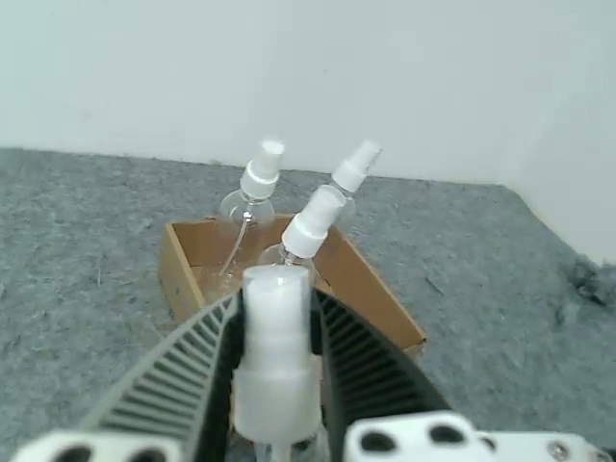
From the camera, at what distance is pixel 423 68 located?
1.804 ft

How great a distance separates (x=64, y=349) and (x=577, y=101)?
739mm

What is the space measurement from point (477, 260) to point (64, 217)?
0.431 meters

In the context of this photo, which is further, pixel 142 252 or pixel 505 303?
pixel 505 303

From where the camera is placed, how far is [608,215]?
0.629m

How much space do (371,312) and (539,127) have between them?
54.8 centimetres

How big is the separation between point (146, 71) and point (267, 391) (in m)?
0.374

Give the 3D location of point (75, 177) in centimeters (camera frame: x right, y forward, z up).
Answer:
(-20.5, 38.7, 4.9)

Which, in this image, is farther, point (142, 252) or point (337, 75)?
point (337, 75)

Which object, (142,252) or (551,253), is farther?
(551,253)

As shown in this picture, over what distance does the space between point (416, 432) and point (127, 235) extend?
32.6 centimetres

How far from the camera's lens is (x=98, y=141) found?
433 millimetres

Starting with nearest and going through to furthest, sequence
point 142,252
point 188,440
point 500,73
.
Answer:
point 188,440, point 142,252, point 500,73

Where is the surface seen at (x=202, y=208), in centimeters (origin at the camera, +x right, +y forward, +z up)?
(-9.8, 41.3, 2.3)

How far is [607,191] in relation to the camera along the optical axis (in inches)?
24.82

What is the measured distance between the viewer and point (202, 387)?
3.44 inches

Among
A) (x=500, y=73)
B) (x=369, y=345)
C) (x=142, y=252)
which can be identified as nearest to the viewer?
(x=369, y=345)

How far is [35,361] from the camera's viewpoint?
0.829 feet

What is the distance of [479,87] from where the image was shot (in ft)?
2.023

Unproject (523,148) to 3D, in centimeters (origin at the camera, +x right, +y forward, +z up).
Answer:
(37.5, 75.4, 14.5)

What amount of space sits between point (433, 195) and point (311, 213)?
0.410 metres

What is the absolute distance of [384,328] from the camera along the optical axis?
35.5 centimetres

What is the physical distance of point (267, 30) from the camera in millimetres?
433
